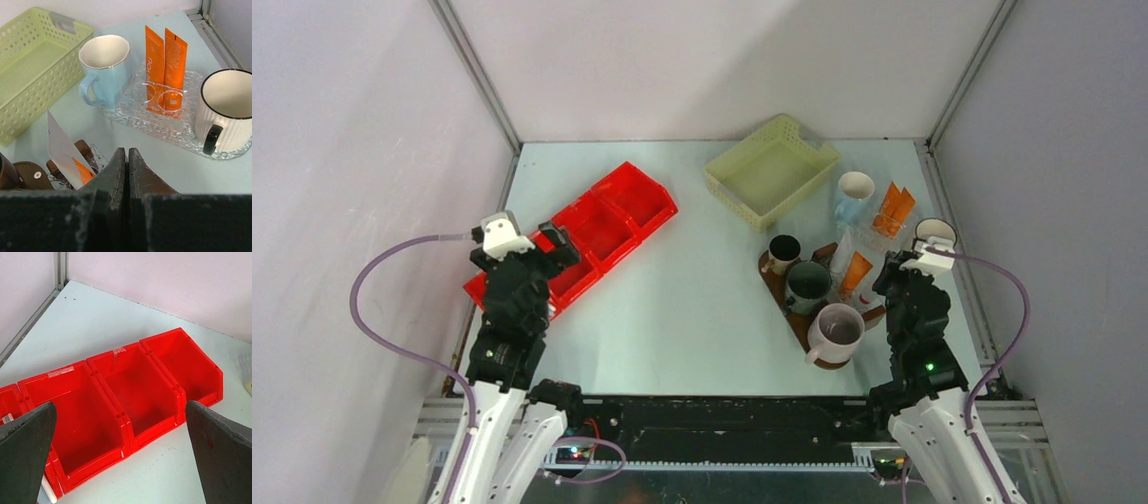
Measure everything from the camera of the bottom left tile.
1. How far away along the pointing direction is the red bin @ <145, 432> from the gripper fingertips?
96 mm
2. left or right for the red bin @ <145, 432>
Right
